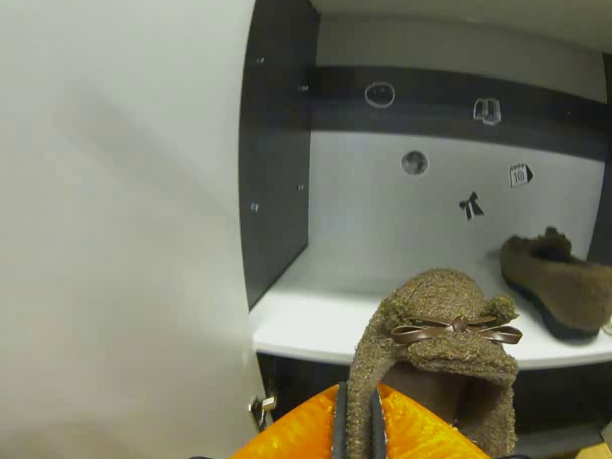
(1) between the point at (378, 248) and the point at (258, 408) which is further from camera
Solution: point at (378, 248)
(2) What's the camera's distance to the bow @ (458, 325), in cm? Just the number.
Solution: 14.0
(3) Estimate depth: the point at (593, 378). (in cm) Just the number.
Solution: 26.9
